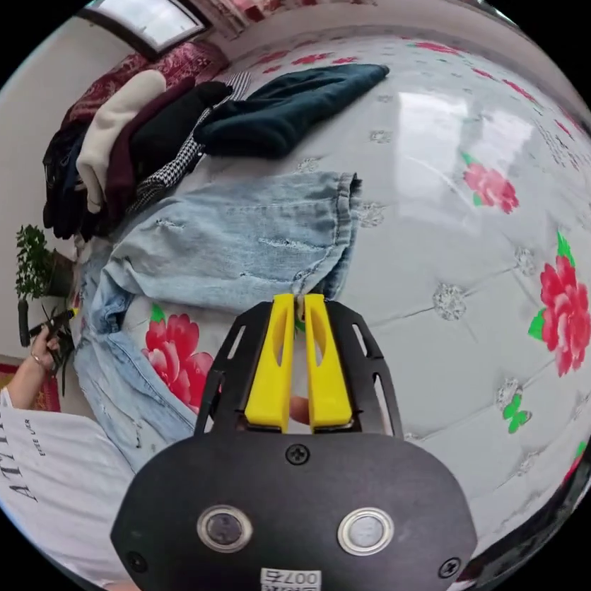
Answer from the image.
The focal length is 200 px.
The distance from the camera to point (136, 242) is 9.6 inches.
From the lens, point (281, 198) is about 8.2 inches away.
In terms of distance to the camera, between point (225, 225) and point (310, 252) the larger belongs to point (225, 225).
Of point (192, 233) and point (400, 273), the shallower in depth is point (400, 273).
